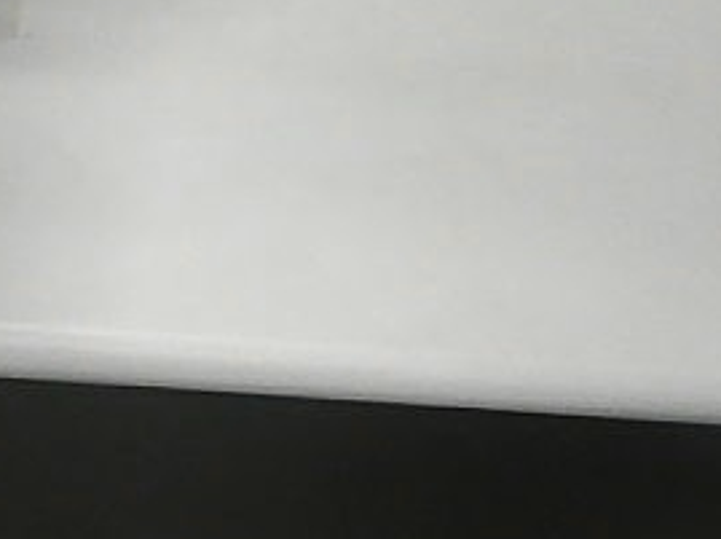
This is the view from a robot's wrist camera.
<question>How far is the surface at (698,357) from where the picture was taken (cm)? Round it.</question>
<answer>Somewhere near 37 centimeters.</answer>
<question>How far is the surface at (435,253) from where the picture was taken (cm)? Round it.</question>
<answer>Somewhere near 38 centimeters.</answer>
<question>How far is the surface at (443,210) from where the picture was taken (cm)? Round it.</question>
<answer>Somewhere near 38 centimeters.</answer>
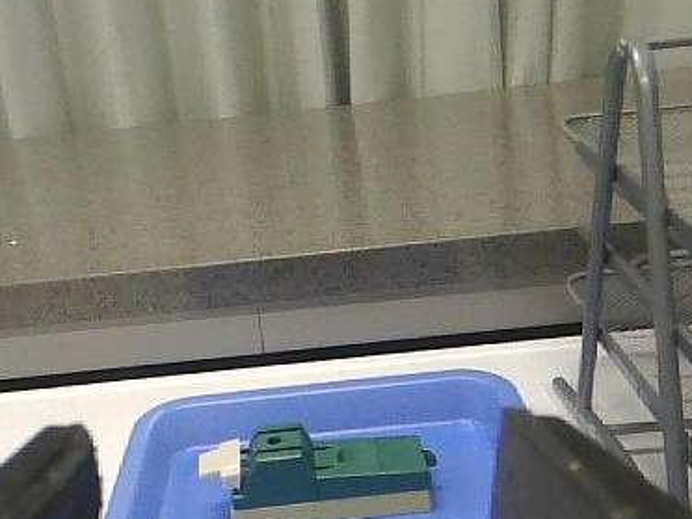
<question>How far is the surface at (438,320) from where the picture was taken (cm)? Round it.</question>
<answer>Somewhere near 76 centimeters.</answer>
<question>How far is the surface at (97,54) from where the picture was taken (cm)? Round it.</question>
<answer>Somewhere near 122 centimeters.</answer>
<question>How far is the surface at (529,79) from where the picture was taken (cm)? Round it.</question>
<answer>Somewhere near 127 centimeters.</answer>
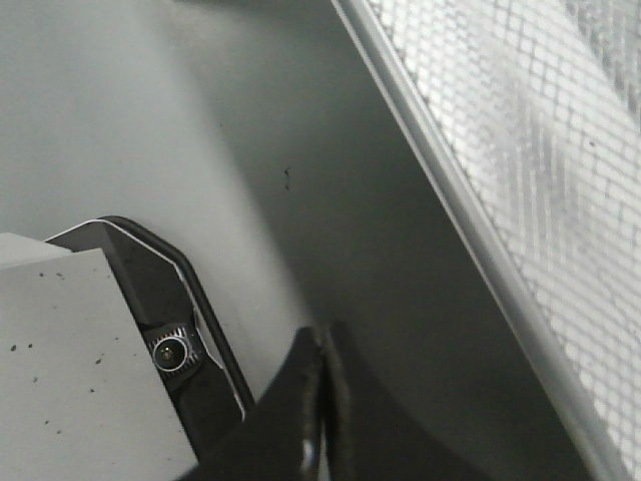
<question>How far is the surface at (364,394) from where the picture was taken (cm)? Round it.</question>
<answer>Somewhere near 8 centimeters.</answer>
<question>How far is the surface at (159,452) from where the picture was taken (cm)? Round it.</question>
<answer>Somewhere near 66 centimeters.</answer>
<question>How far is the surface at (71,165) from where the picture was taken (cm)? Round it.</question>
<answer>Somewhere near 99 centimeters.</answer>
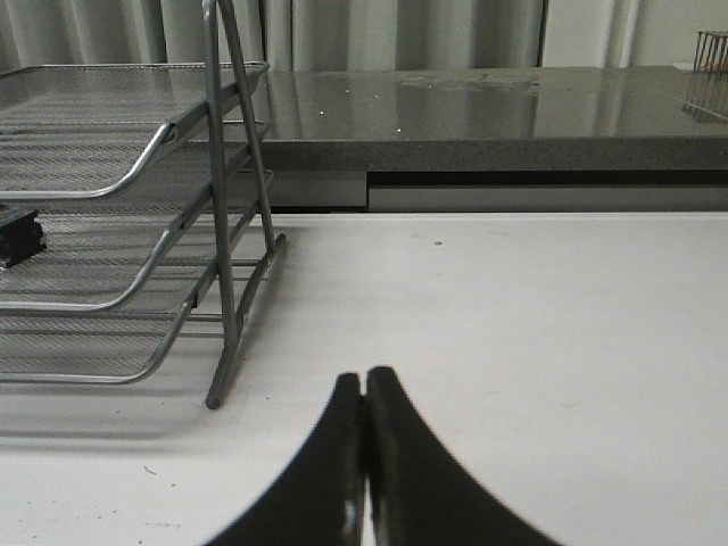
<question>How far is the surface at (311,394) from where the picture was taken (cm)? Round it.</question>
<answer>Somewhere near 40 centimeters.</answer>
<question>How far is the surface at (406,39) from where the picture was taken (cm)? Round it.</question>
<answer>Somewhere near 118 centimeters.</answer>
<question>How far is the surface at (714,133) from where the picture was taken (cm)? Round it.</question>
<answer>Somewhere near 65 centimeters.</answer>
